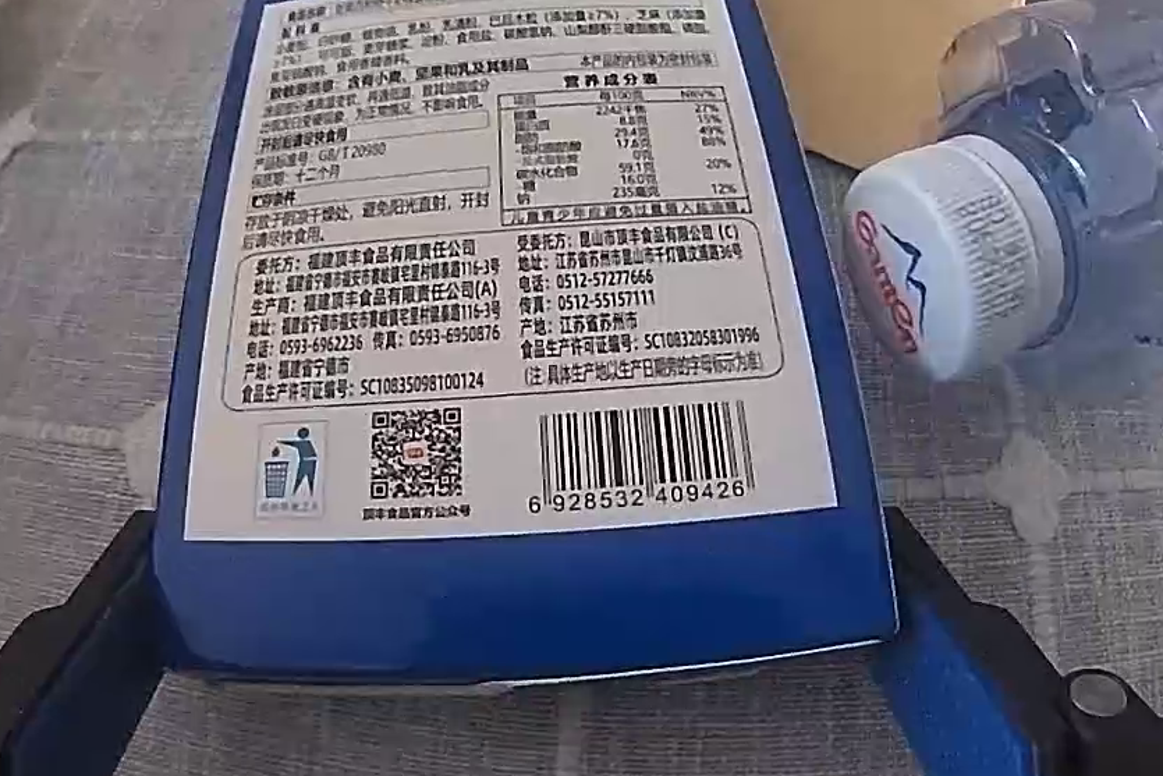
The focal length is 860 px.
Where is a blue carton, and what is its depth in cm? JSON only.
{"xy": [517, 400], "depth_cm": 10.1}
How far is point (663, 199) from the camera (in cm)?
11.3
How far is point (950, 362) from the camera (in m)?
0.100
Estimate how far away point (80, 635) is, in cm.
7.8
